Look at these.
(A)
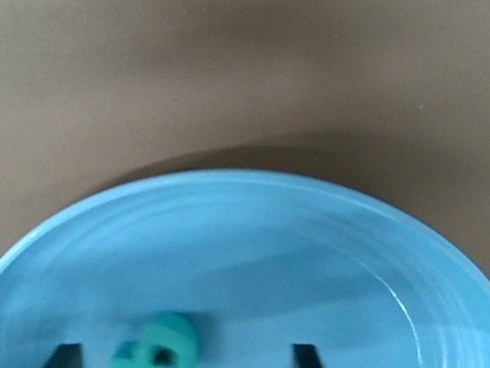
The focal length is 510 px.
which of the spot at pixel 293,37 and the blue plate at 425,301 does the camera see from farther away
The blue plate at 425,301 is farther.
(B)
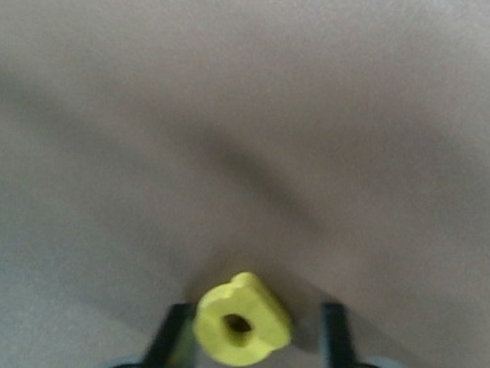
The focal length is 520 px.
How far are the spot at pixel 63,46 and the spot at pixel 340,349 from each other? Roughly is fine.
Around 4 inches, point to point.
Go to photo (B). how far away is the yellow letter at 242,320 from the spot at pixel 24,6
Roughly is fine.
Just about 4 inches.
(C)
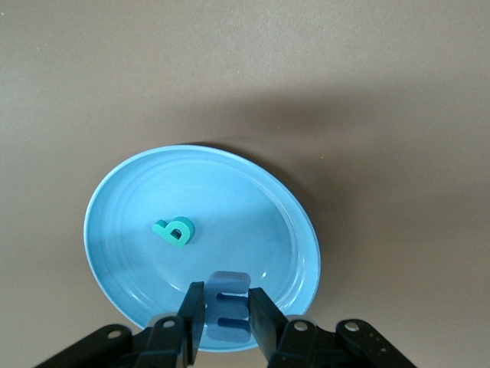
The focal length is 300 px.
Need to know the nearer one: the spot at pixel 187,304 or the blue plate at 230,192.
It looks like the spot at pixel 187,304 is nearer.
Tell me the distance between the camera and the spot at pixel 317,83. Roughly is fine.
Depth: 8 inches.
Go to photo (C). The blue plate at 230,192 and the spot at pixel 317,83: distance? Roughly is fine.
4 inches
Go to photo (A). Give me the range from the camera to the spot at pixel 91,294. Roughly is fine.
Somewhere near 7 inches.
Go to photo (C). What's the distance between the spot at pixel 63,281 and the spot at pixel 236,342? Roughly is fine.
Close to 9 inches.
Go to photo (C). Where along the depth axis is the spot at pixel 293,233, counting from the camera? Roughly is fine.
It's roughly 9 inches from the lens.
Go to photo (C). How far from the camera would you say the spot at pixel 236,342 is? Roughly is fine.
Its depth is about 6 inches.
